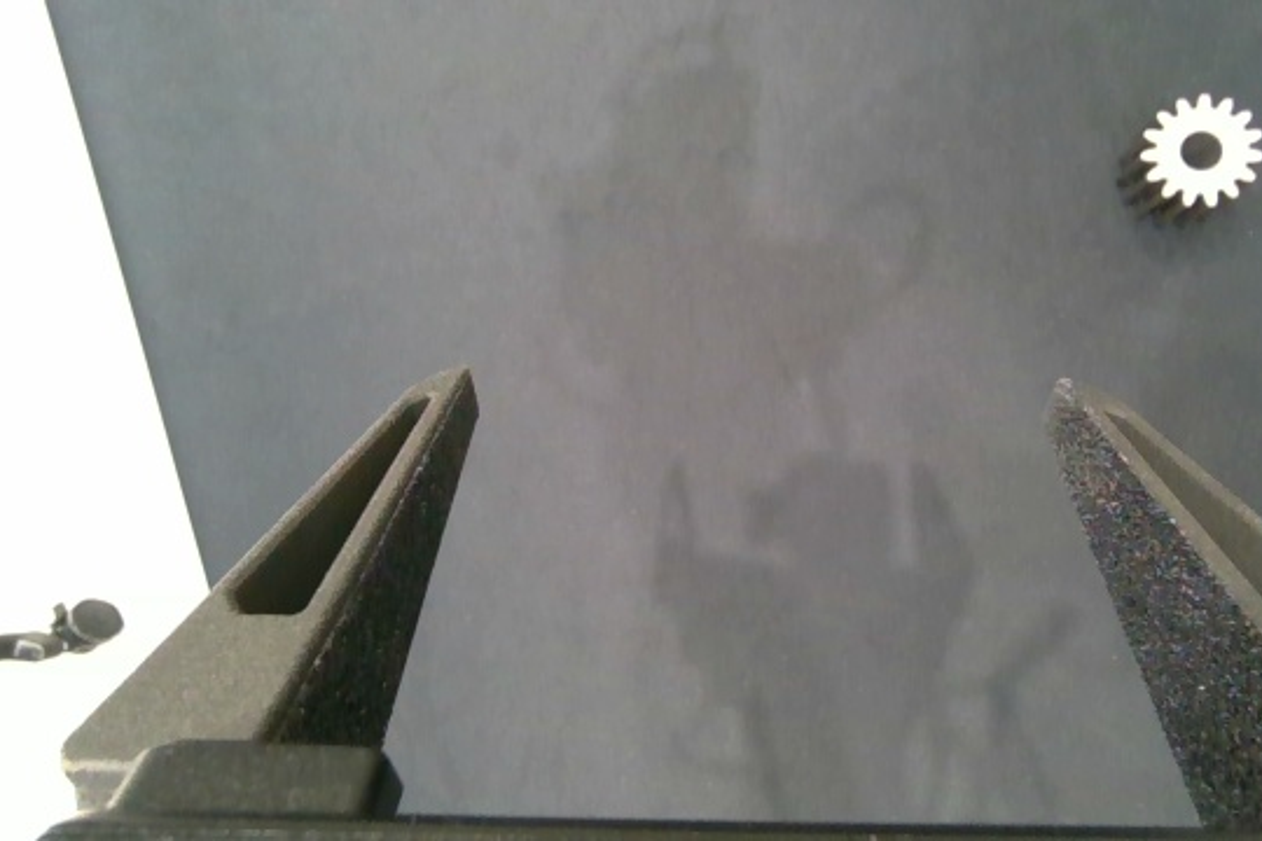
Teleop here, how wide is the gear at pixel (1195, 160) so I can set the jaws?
approximately 4.0 cm

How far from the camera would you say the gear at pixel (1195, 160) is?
approximately 29.5 cm

